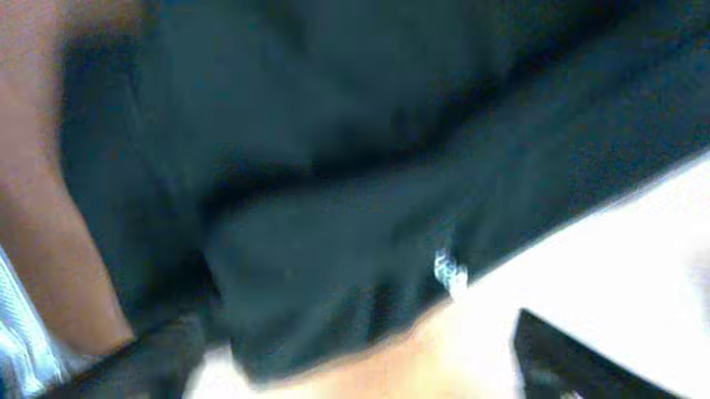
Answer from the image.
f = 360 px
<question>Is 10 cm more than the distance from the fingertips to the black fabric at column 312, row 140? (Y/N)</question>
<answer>N</answer>
